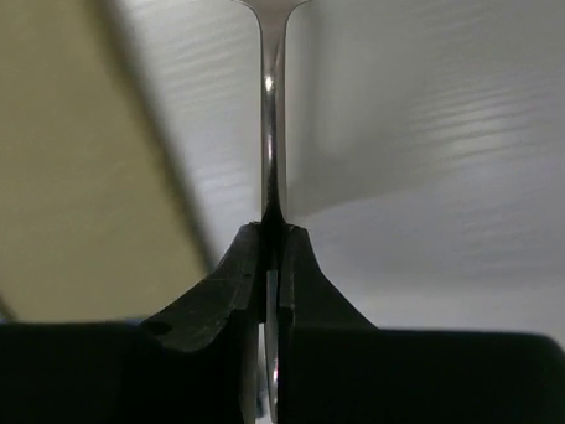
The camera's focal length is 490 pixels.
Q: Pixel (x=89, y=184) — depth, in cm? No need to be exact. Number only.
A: 16
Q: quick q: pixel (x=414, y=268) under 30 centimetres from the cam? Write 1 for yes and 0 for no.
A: 1
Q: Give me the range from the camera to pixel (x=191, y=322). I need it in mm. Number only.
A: 80
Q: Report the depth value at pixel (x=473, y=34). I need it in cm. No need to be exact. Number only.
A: 12
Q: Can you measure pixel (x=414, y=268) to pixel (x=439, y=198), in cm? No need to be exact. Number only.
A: 3
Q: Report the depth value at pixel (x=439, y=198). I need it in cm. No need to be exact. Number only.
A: 15
